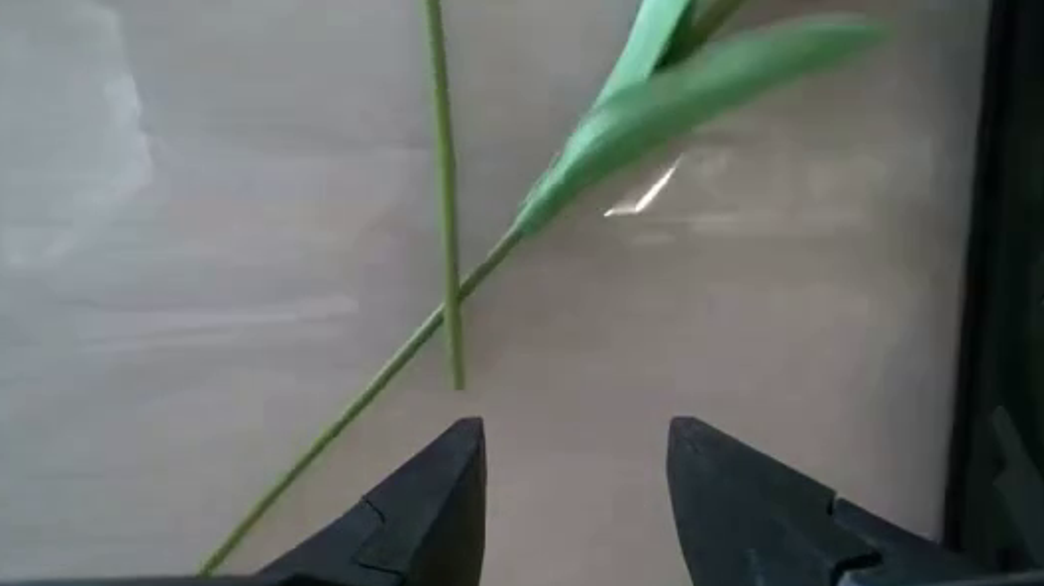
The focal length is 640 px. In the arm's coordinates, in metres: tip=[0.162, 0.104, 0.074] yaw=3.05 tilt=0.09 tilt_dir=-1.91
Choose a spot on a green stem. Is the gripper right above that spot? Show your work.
Green stem: pixel (510, 238)
Where the gripper would land: (558, 317)
Offset right in the picture ≈ -0.015 m
Offset up in the picture ≈ 0.024 m
Picture right, in the arm's axes = (cos(yaw), sin(yaw)) = (cos(3.05), sin(3.05)) = (-0.996, 0.091)
Picture up, in the arm's axes = (-sin(yaw), cos(yaw)) = (-0.091, -0.996)
Move = offset right × picture right + offset up × picture up = -0.015 × (-0.996, 0.091) + 0.024 × (-0.091, -0.996) = (0.013, -0.025) m
New position = tip + move = (0.162, 0.104) + (0.013, -0.025) = (0.175, 0.079) m
Distance to move = √(0.013² + (-0.025)²) = 0.028 m
Lined up (within 0.02 m)? 0.028 ≥ 0.02, so no
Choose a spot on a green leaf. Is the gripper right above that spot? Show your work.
Green leaf: pixel (775, 54)
Where the gripper would land: (558, 317)
Offset right in the picture ≈ 0.057 m
Offset up in the picture ≈ 0.073 m
Picture right, in the arm's axes = (cos(yaw), sin(yaw)) = (cos(3.05), sin(3.05)) = (-0.996, 0.091)
Picture up, in the arm's axes = (-sin(yaw), cos(yaw)) = (-0.091, -0.996)
Move = offset right × picture right + offset up × picture up = 0.057 × (-0.996, 0.091) + 0.073 × (-0.091, -0.996) = (-0.063, -0.068) m
New position = tip + move = (0.162, 0.104) + (-0.063, -0.068) = (0.099, 0.036) m
Distance to move = √((-0.063)² + (-0.068)²) = 0.093 m
Lined up (within 0.02 m)? 0.093 ≥ 0.02, so no
